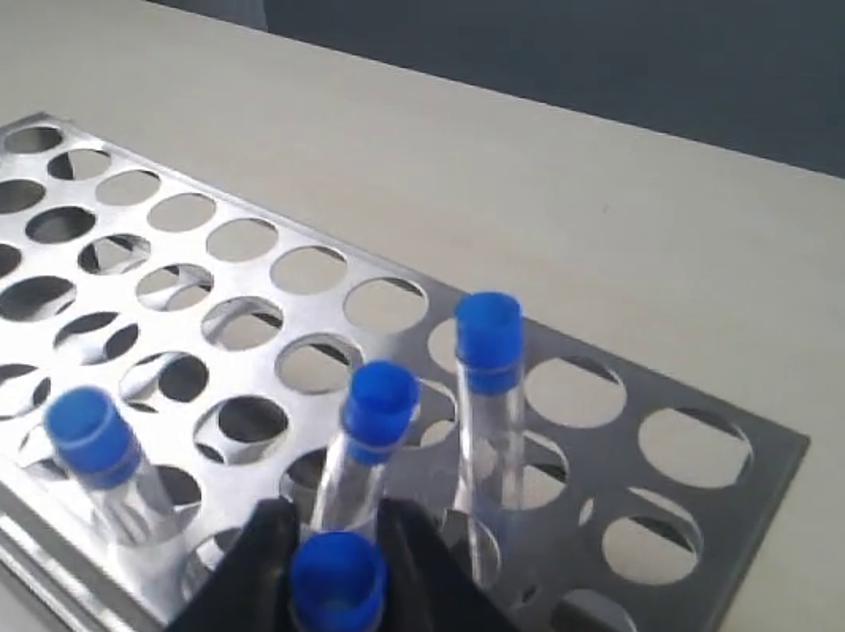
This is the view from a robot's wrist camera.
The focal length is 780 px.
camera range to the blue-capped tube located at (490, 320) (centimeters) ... 13.3
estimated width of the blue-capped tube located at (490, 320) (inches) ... 0.4
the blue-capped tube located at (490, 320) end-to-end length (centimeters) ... 5.1
